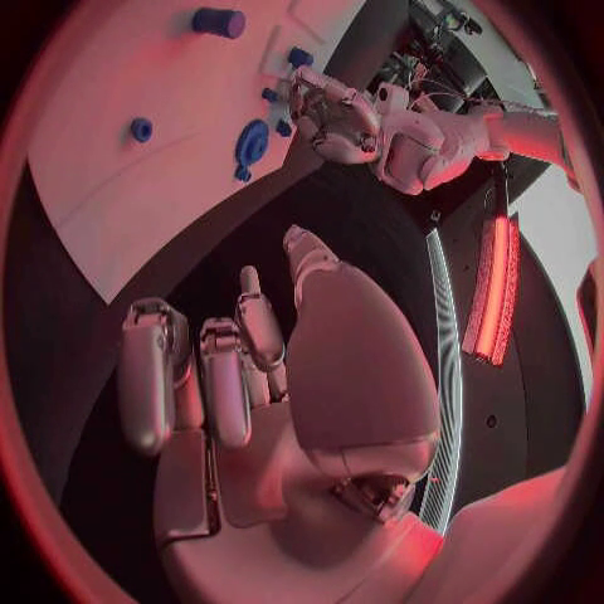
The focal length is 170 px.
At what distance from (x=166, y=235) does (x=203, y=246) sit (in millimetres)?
115

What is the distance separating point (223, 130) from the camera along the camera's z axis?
14.6 cm

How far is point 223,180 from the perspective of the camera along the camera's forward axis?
212mm

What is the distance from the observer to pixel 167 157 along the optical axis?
108 mm

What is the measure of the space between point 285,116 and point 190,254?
25.3cm

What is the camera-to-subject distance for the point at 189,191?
0.541 ft

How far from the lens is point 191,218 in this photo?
20.1 cm

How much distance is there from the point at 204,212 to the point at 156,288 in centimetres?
12.3

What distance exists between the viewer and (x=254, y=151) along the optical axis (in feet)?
0.657

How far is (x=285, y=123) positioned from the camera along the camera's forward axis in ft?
0.736

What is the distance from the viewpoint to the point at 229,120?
0.142 meters

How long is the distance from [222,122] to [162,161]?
0.246ft

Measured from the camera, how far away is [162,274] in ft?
0.698

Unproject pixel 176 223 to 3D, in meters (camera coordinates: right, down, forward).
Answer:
(-0.157, -0.081, 0.177)

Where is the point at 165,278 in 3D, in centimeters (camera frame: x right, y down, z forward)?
(-21.4, -3.0, 22.4)

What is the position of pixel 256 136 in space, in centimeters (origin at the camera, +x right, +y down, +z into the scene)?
(-5.7, -18.2, 18.6)
